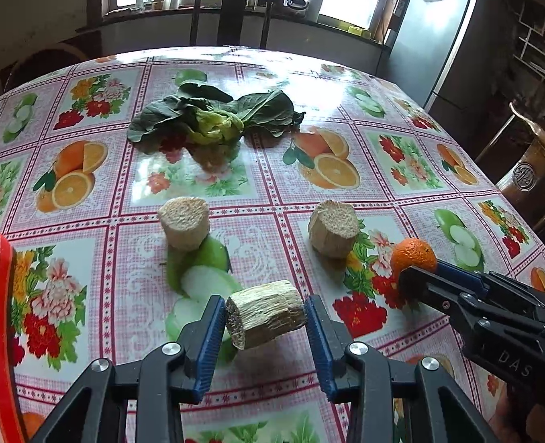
the spot at pixel <162, 251> z distance from camera: 14.7 cm
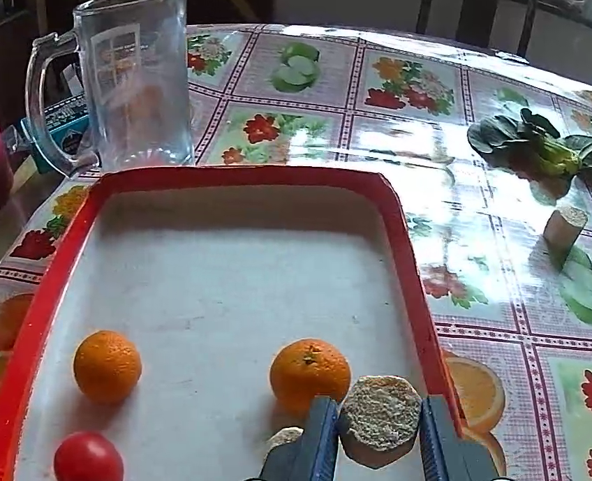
the flowered tablecloth at pixel <573, 391> z distance from camera: 19.2 cm
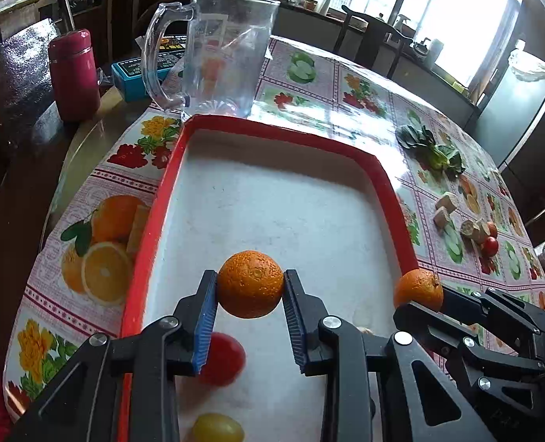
the spot at pixel <372, 124> z distance from camera: 34.5 cm
